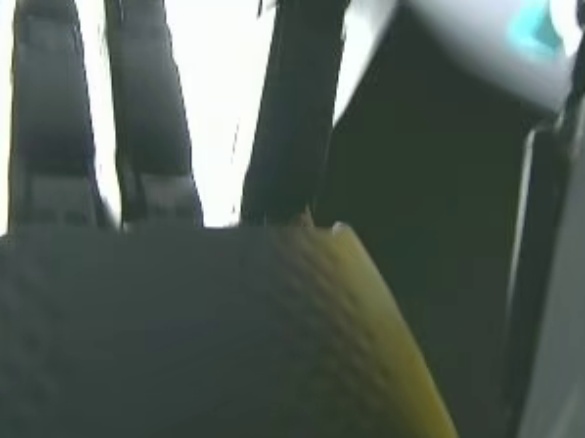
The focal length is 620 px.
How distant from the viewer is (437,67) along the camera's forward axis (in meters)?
0.753

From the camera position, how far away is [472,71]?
0.749 metres

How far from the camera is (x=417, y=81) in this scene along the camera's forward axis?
2.427ft

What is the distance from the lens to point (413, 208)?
766 mm

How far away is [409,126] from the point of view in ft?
2.475
